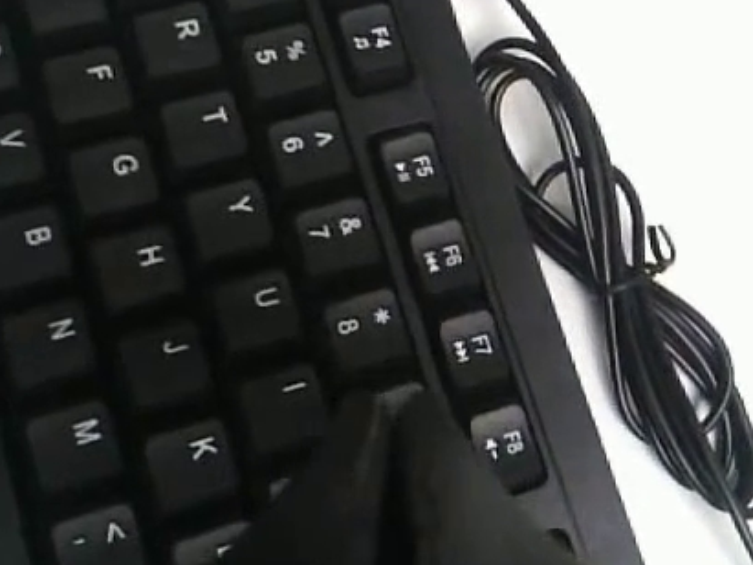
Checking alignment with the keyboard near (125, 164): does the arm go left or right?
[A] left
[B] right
[A] left
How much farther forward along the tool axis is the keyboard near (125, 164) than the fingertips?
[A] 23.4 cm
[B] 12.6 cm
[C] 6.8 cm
[C] 6.8 cm
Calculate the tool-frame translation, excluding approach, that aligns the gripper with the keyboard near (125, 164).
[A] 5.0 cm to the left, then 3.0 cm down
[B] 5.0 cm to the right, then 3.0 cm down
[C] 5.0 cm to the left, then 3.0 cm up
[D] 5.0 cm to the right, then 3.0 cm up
[C] 5.0 cm to the left, then 3.0 cm up
